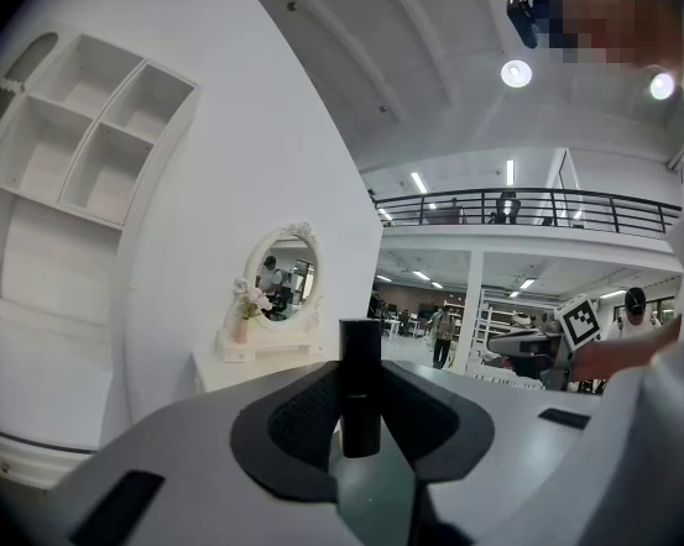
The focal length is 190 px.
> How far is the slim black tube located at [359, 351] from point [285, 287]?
3.9 feet
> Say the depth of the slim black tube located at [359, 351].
0.3 feet
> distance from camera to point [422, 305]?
17.8 feet
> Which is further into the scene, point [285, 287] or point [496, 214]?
point [496, 214]
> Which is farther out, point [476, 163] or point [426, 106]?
point [476, 163]
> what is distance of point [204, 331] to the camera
2.8 feet
